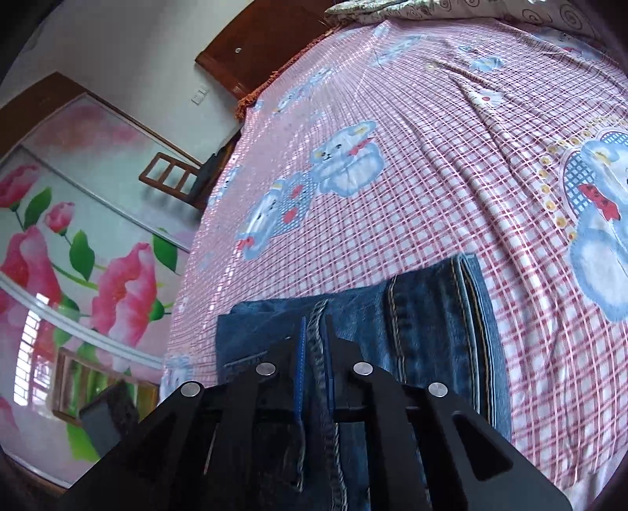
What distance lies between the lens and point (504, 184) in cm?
14.0

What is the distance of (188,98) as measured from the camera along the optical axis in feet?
4.690

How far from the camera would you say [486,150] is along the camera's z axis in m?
0.159

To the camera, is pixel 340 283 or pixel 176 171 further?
pixel 176 171

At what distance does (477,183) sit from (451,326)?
125 mm

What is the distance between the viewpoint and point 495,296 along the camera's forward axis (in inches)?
4.72

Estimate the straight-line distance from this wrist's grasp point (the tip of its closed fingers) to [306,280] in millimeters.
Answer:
122

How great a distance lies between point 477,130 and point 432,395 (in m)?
0.239

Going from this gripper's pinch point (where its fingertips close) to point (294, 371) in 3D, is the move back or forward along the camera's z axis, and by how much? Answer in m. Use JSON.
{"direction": "back", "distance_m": 0.047}

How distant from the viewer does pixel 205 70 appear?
48.40 inches

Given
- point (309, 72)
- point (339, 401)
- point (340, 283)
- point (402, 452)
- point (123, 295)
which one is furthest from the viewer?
point (123, 295)

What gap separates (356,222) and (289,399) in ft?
0.632

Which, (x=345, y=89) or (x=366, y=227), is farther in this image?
(x=345, y=89)

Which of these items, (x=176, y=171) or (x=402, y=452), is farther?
(x=176, y=171)

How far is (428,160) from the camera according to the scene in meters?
0.204

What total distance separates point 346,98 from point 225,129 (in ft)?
5.654

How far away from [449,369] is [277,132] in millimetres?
684

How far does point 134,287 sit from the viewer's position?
1.170 m

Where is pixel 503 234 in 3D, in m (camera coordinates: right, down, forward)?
(0.128, -0.020, 0.128)

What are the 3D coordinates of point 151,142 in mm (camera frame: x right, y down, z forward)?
(-1416, -1056, 1566)

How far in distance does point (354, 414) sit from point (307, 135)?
0.484 meters

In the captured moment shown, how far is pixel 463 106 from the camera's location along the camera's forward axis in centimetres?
19.7

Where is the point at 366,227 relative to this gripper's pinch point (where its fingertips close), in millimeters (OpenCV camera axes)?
(47, -71, 95)

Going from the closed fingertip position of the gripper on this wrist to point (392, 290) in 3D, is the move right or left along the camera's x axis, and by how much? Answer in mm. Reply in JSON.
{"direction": "right", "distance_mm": 43}

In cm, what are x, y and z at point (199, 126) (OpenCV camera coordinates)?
(-97.1, -116.2, 165.5)

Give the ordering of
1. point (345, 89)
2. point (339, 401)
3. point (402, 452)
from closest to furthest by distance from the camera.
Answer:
point (402, 452)
point (339, 401)
point (345, 89)

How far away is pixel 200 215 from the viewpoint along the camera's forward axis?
175.4 cm
